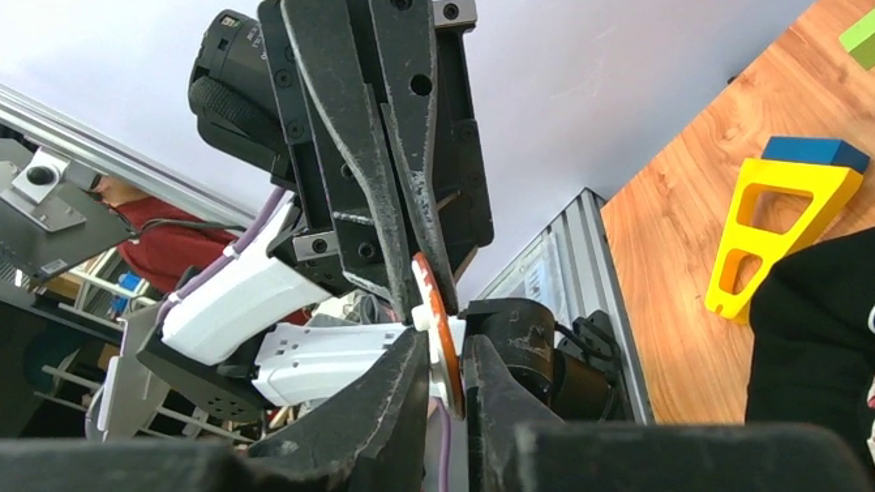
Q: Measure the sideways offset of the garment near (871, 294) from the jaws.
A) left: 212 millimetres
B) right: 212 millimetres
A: B)
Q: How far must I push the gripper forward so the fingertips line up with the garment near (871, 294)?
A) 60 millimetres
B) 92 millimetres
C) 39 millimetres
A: B)
